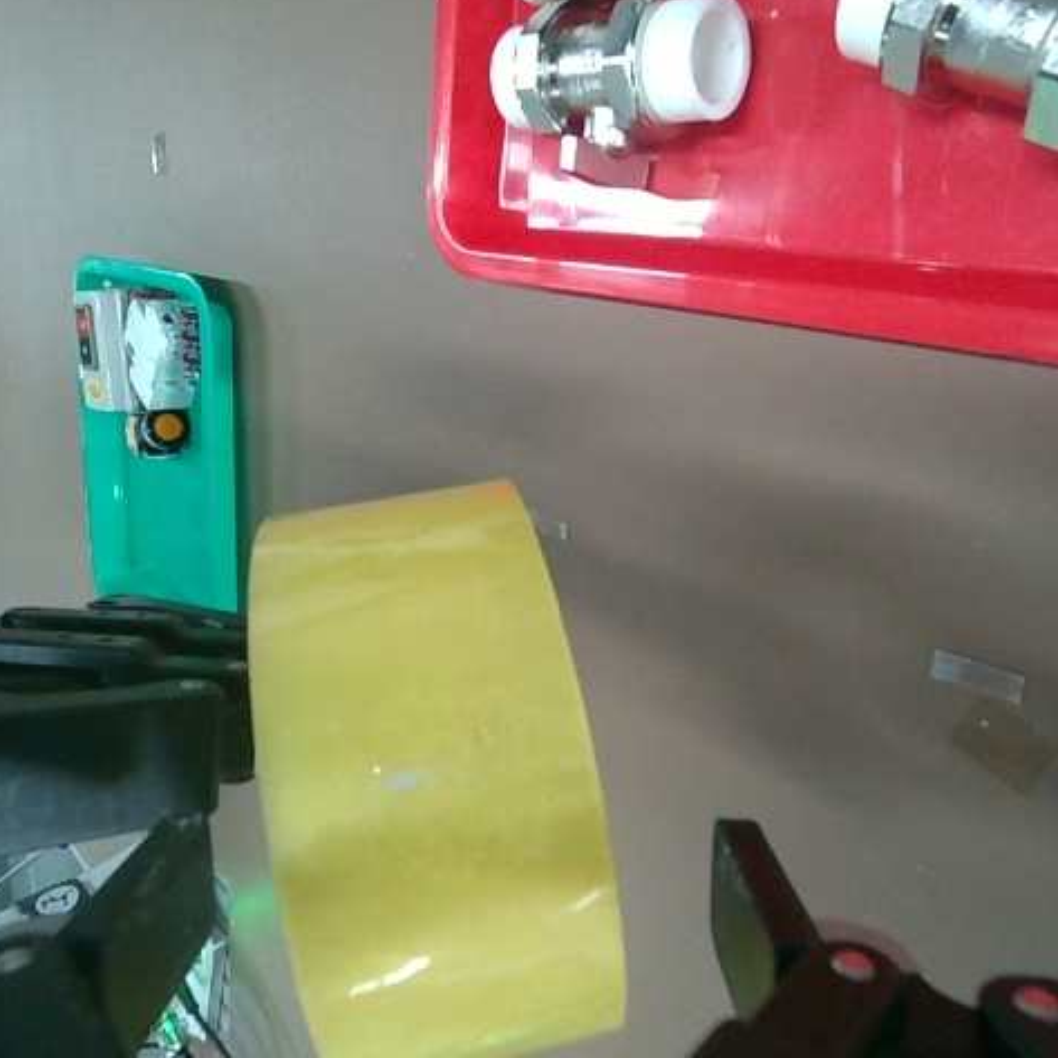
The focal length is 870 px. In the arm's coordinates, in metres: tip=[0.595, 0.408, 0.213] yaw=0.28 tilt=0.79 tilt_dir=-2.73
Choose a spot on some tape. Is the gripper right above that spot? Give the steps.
Tape: pixel (441, 855)
Where the gripper would land: (471, 839)
Error right in the image ≈ -0.004 m
Error up in the image ≈ -0.002 m
Image right, in the arm's axes = (cos(yaw), sin(yaw)) = (cos(0.28), sin(0.28)) = (0.961, 0.276)
Image up, in the arm's axes = (-sin(yaw), cos(yaw)) = (-0.276, 0.961)
Move = error right × image right + error up × image up = -0.004 × (0.961, 0.276) + (-0.002) × (-0.276, 0.961) = (-0.003, -0.003) m
Goal = tip + move = (0.595, 0.408) + (-0.003, -0.003) = (0.592, 0.405) m
Distance to move = √((-0.003)² + (-0.003)²) = 0.004 m
Lined up (within 0.02 m)? 0.004 < 0.02, so yes
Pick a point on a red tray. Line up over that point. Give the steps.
Red tray: pixel (853, 206)
Where the gripper would land: (471, 839)
Error right in the image ≈ -0.032 m (measured in the arm's xy plane; from this camera angle, the point appears right of the landing spot)
Error up in the image ≈ 0.137 m
Image right, in the arm's axes = (cos(yaw), sin(yaw)) = (cos(0.28), sin(0.28)) = (0.961, 0.276)
Image up, in the arm's axes = (-sin(yaw), cos(yaw)) = (-0.276, 0.961)
Move = error right × image right + error up × image up = -0.032 × (0.961, 0.276) + 0.137 × (-0.276, 0.961) = (-0.069, 0.123) m
Goal = tip + move = (0.595, 0.408) + (-0.069, 0.123) = (0.526, 0.531) m
Distance to move = √((-0.069)² + 0.123²) = 0.141 m
Already lined up (within 0.02 m)? 0.141 ≥ 0.02, so no
